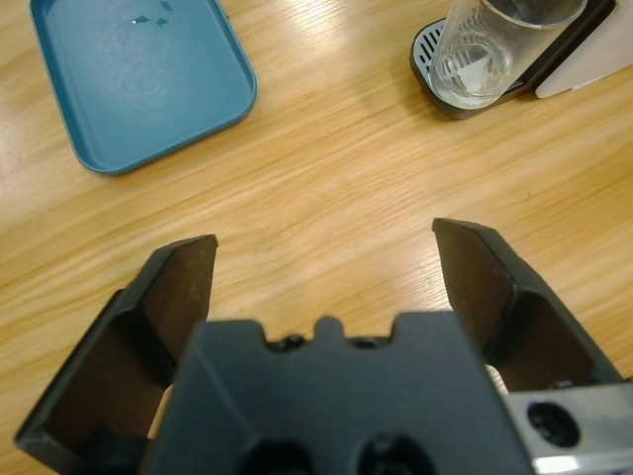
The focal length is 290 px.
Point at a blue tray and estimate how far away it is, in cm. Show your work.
Pixel: (150, 74)
Edges: (55, 93), (233, 34)
Size in pixels = √((233 - 55)² + (93 - 34)²) = 188 px
Actual size ≈ 17.1 cm
Distance from the camera = focal length × actual size / size in pixels = 290 × 17.1 / 188 = 26.4 cm
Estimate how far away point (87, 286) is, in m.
0.247
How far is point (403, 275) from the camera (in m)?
0.248
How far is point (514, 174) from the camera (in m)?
0.258
